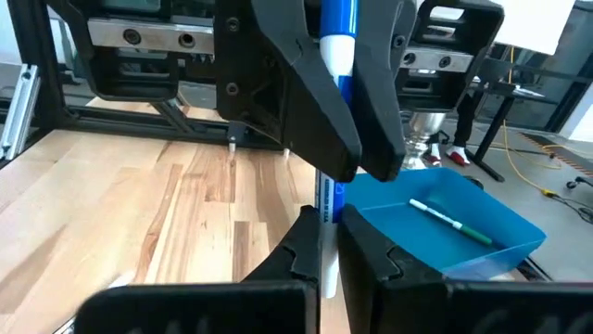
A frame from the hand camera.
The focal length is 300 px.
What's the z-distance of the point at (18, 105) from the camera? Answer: It's about 45.2 centimetres away.
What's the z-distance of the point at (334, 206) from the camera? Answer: It's about 9.6 centimetres away.
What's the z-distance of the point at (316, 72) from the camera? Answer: It's about 8.8 centimetres away.
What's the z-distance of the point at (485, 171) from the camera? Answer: It's about 282.9 centimetres away.
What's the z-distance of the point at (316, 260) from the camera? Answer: It's about 6.8 centimetres away.
